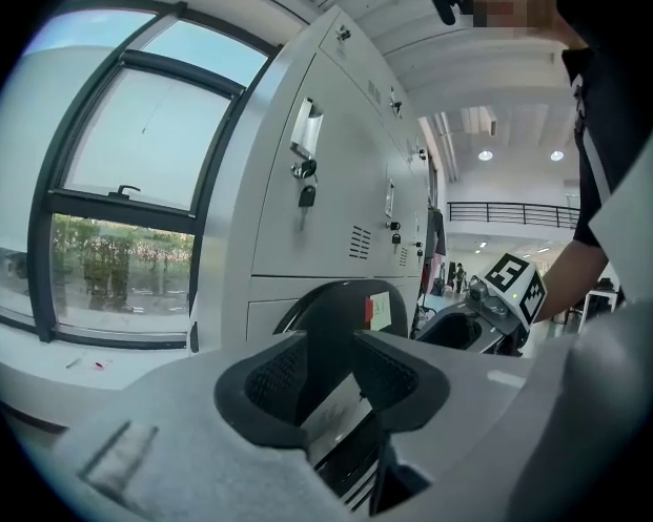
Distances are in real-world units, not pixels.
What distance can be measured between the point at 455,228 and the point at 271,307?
7503 millimetres

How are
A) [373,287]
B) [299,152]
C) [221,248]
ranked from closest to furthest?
[221,248] < [299,152] < [373,287]

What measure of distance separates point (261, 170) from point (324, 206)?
4.12 inches

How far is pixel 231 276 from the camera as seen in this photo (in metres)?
0.150

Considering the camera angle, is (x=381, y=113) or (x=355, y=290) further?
(x=381, y=113)

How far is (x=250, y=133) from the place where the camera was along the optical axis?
14.7 cm

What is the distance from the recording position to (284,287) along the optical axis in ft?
0.652

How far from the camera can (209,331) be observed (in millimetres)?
167

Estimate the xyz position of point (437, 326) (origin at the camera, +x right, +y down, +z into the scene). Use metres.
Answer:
(0.177, 0.106, 0.215)

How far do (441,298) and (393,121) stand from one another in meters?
5.233

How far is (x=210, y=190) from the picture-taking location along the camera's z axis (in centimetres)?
63.5

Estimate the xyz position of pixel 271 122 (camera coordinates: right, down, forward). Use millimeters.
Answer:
(-67, -167, 147)

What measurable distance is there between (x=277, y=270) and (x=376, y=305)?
0.730 feet

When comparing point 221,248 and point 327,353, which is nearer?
point 221,248

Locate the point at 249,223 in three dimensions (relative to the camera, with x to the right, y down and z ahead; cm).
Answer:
(-8.2, -4.0, 15.6)

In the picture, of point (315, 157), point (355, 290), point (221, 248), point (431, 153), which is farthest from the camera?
point (431, 153)

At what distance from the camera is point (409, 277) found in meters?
0.614

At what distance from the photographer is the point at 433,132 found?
336.8 centimetres

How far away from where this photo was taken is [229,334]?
0.501 feet

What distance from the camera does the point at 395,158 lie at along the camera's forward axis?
1.338 ft

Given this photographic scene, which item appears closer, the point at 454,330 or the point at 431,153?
the point at 454,330

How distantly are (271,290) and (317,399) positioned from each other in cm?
18.7

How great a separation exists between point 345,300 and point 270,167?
0.706 feet
